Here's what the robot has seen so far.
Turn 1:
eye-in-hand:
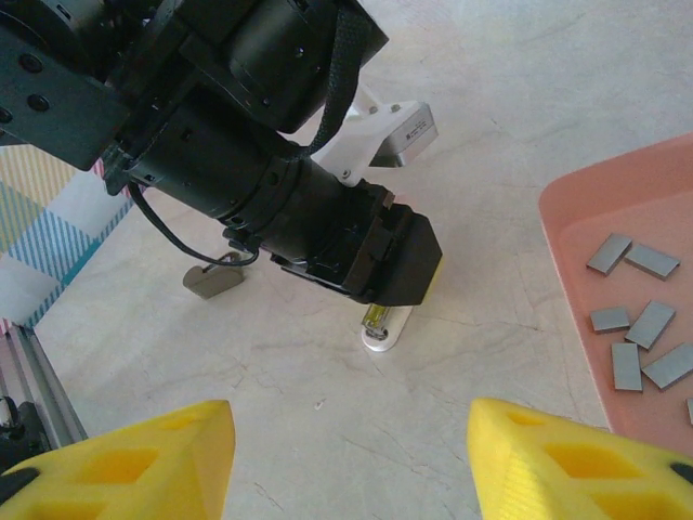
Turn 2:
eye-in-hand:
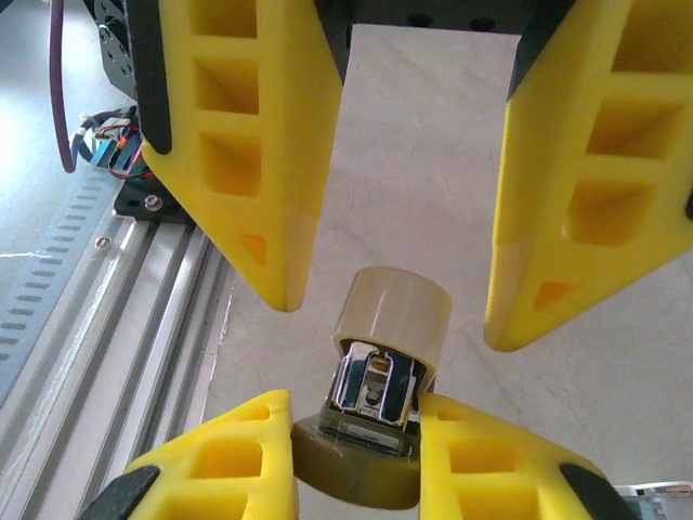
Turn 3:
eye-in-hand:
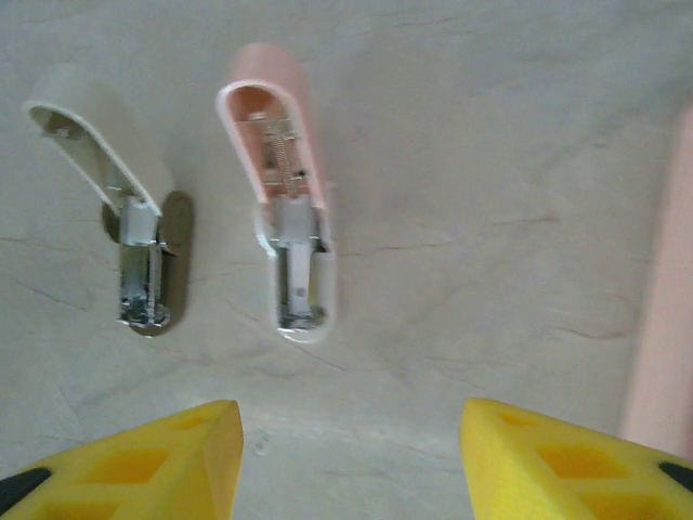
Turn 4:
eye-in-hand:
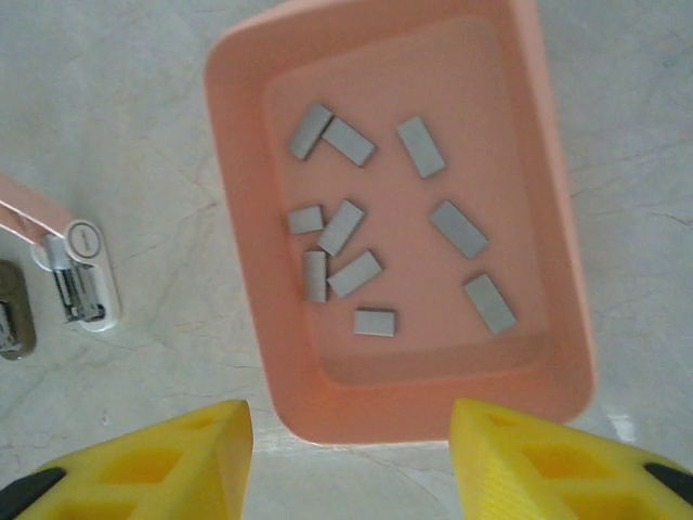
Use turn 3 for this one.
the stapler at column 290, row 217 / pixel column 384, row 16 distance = 89 mm.
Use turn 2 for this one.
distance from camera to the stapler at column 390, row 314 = 81 mm.
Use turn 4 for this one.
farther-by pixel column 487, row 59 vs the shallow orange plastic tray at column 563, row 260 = 26 mm.
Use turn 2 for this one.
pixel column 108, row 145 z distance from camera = 380 mm.
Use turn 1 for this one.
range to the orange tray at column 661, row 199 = 267 mm.
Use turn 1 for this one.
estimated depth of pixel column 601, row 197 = 271 mm.
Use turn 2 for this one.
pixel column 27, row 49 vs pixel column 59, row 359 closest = Pixel column 59, row 359.
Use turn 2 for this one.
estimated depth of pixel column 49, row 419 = 261 mm.
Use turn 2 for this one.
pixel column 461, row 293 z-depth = 318 mm.
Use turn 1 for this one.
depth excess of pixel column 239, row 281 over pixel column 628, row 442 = 366 mm.
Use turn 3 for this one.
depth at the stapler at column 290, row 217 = 161 mm.
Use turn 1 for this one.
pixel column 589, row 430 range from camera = 72 mm.
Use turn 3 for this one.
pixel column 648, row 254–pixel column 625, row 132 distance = 48 mm.
